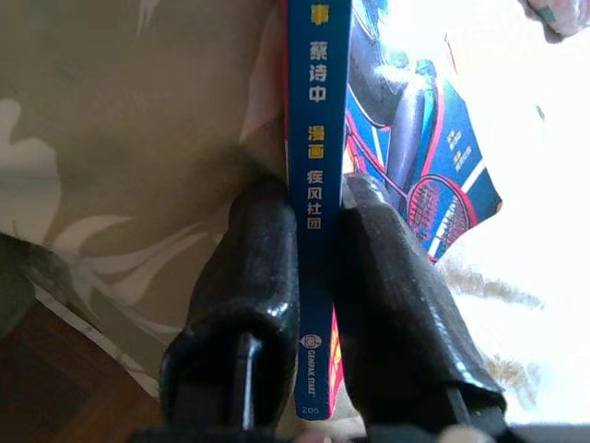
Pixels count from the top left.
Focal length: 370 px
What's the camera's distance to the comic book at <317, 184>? I'd estimate 7.7 cm.
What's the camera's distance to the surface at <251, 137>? I'd estimate 8.2 cm.
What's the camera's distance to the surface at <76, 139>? I'd estimate 8.4 cm.
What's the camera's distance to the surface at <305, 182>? I'd estimate 7.8 cm.
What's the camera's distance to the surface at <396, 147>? I'd estimate 13.2 cm.
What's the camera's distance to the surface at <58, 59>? I'd estimate 7.9 cm.
